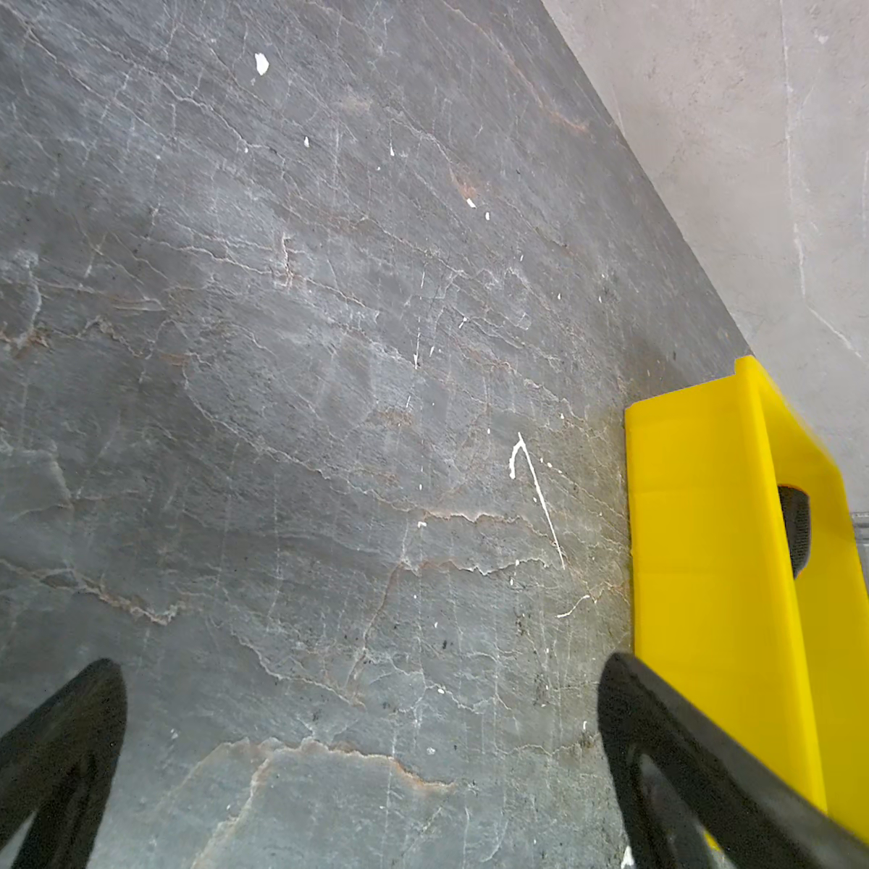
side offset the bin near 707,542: right by 7.5 in
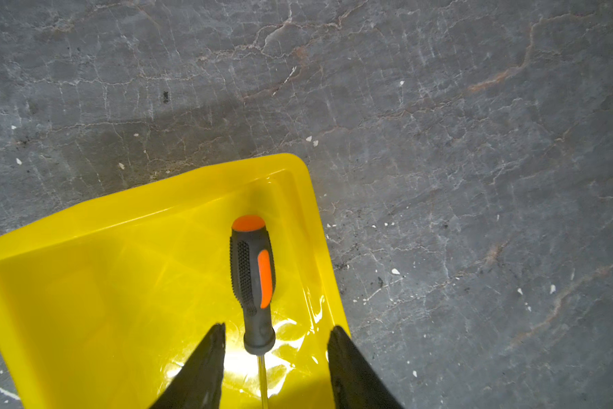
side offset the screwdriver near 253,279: left by 0.5 in
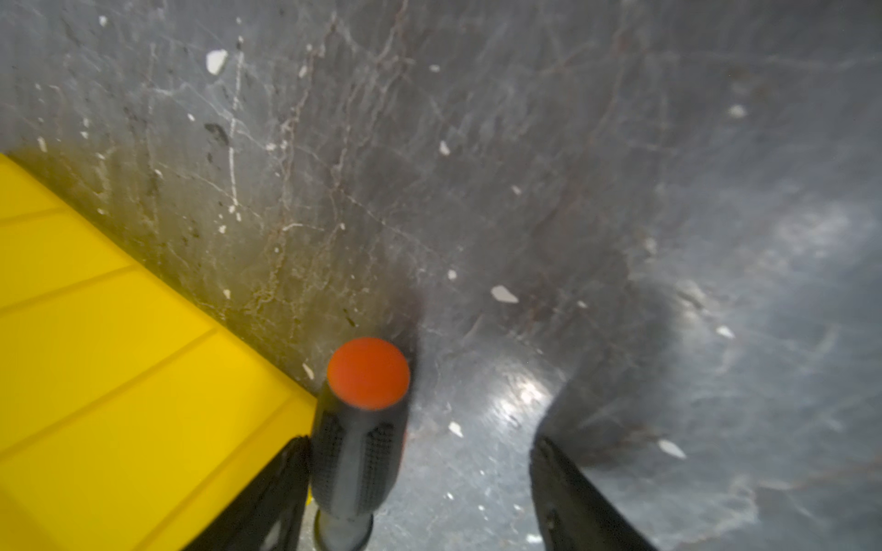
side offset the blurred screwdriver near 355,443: left by 0.7 in
